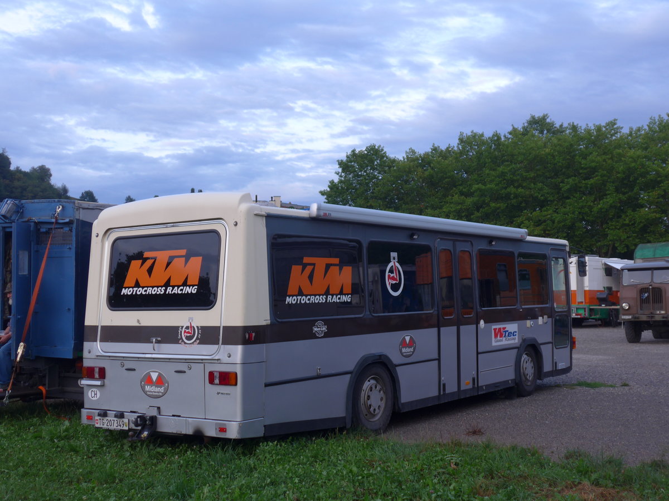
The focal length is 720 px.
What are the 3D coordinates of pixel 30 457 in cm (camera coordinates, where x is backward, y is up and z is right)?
(-717, -207, -304)

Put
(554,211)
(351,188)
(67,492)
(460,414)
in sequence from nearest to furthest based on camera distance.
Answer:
(67,492) < (460,414) < (554,211) < (351,188)

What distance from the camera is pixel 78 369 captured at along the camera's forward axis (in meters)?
9.38

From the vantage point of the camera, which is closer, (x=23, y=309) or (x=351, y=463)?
(x=351, y=463)

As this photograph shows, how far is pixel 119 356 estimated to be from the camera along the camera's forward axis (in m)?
7.68

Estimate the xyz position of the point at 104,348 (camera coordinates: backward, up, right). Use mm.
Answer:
(-7863, -1072, -2520)

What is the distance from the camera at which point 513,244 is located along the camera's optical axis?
1168 cm

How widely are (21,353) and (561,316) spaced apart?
8946 millimetres

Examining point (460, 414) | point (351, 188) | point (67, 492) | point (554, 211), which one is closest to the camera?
point (67, 492)

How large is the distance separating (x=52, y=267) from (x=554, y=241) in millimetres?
8474

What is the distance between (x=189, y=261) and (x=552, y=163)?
123ft

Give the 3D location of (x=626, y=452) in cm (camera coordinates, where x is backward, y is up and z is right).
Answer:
(-736, -207, 300)

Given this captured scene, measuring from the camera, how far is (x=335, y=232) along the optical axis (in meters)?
8.15

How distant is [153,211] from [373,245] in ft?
8.65

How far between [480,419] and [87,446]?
197 inches

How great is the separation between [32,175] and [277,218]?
250 feet

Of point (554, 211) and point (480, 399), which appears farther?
point (554, 211)

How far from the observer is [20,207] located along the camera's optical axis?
31.2ft

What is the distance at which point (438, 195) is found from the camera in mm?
46250

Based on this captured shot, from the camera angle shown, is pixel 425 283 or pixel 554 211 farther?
pixel 554 211

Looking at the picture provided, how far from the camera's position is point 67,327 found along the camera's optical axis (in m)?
9.20

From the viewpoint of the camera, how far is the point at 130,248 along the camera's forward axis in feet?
26.0

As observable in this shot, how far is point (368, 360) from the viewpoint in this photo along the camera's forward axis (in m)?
8.30
